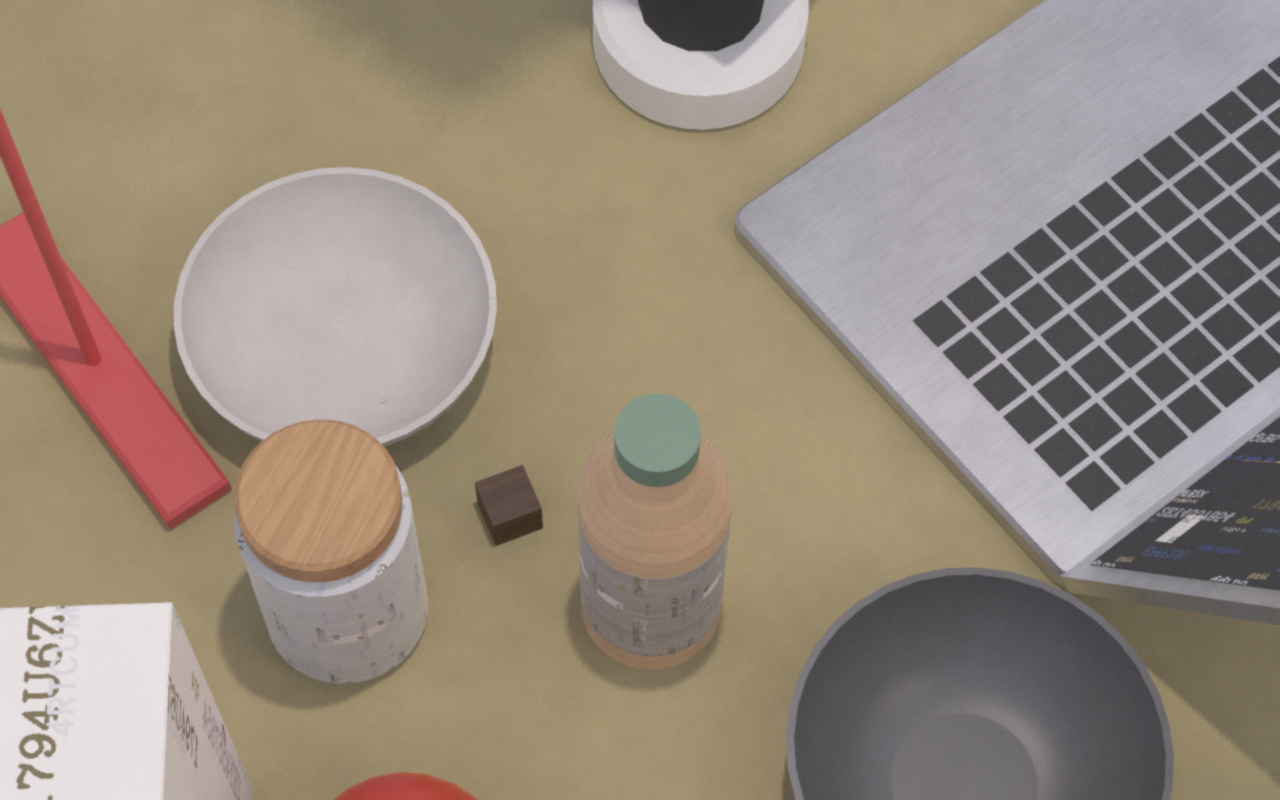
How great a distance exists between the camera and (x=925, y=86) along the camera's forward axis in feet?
3.607

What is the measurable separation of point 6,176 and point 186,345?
14.1 cm

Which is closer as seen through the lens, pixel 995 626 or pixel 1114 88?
pixel 995 626

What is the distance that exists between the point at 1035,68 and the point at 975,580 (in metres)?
0.264

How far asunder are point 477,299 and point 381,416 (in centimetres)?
6.3

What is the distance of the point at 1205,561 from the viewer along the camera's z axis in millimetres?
927

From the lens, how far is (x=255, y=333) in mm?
1050

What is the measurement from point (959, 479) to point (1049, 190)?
0.141 metres

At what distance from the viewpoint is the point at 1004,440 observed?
1024mm

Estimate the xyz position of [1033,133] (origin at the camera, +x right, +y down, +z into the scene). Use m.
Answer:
(0.172, -0.117, 1.089)

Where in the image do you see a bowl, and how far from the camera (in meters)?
(335, 305), 1.057 meters

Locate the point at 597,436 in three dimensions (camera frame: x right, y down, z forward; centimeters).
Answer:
(-1.8, 1.5, 103.6)

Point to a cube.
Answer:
(509, 505)

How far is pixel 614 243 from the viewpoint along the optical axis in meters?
1.077

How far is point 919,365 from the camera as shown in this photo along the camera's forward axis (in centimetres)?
103.9

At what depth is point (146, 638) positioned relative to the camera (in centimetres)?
78.4

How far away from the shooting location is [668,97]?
1079 mm

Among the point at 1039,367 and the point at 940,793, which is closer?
the point at 940,793
